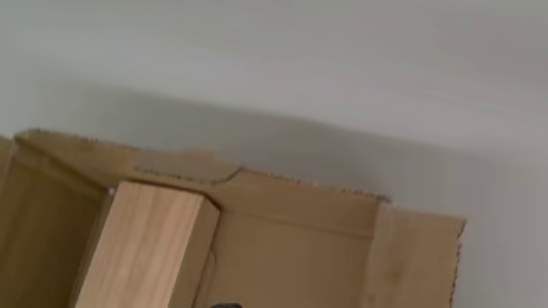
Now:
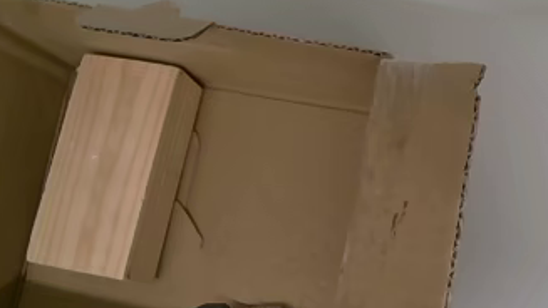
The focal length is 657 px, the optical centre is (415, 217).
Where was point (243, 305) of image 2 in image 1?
out of view
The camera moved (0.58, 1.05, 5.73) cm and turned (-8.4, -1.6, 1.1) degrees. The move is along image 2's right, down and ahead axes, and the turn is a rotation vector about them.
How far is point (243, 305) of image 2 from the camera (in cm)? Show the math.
In image 1: out of view, so can't triangulate
Depth by eye ≈ 37.8 cm
